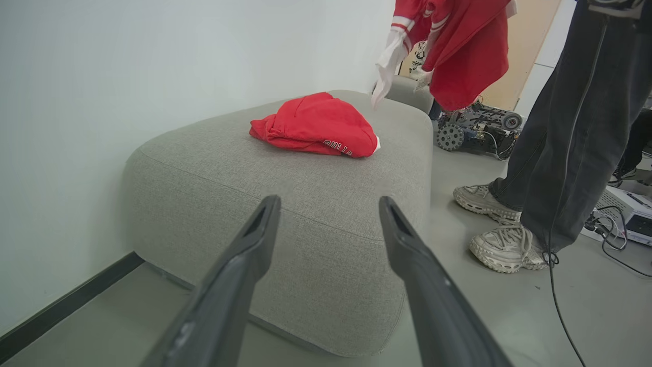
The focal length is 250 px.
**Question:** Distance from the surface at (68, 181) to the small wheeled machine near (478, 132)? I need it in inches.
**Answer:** 78.8 inches

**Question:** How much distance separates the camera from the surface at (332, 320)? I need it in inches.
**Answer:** 14.8 inches

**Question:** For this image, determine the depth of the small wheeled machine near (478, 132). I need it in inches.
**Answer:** 66.3 inches

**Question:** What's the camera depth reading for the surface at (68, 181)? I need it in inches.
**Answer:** 15.8 inches

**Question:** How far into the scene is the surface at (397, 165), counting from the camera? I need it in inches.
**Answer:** 19.3 inches

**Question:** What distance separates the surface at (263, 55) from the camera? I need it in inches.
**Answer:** 29.7 inches

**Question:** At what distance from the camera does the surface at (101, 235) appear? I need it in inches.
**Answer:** 19.2 inches

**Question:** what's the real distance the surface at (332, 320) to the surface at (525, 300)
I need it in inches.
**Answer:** 25.9 inches

